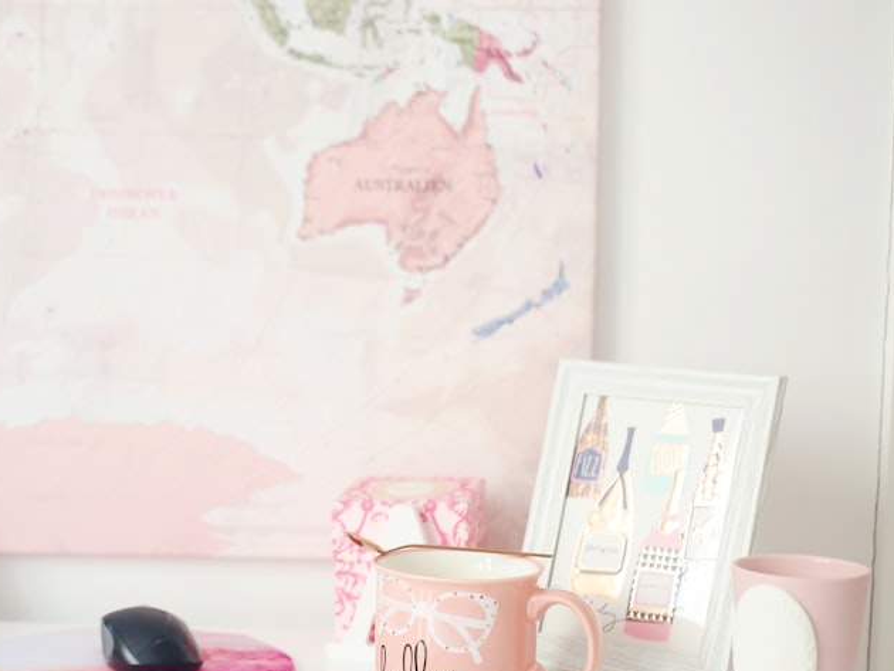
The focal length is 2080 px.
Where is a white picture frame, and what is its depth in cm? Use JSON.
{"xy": [652, 539], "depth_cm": 132.2}
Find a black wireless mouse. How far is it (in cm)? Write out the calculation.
Pixel: (149, 643)
Endpoints: (102, 630), (203, 658)
Size in pixels = √((203 − 102)² + (658 − 630)²) = 105 px
Physical size ≈ 6.6 cm
Depth = focal length × physical size / size in pixels = 2080 × 6.6 / 105 = 130.7 cm
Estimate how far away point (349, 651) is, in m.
1.367
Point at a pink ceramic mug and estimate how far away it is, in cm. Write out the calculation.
Pixel: (466, 634)
Endpoints: (378, 617), (596, 657)
Size in pixels = √((596 − 378)² + (657 − 617)²) = 222 px
Physical size ≈ 13.1 cm
Depth = focal length × physical size / size in pixels = 2080 × 13.1 / 222 = 122.7 cm
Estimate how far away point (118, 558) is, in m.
1.483
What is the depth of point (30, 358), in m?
1.459
